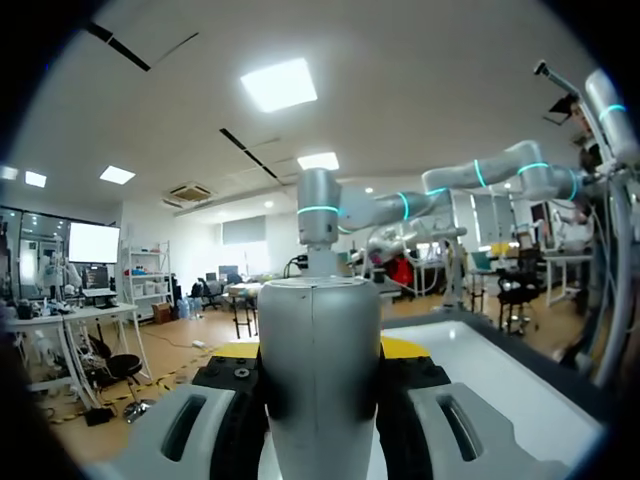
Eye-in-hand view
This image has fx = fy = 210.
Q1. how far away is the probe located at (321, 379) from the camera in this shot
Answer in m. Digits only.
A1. 0.07

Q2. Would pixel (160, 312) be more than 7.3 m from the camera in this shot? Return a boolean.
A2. false

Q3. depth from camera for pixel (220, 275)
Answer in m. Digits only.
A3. 4.88

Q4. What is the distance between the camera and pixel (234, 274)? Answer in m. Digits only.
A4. 4.66

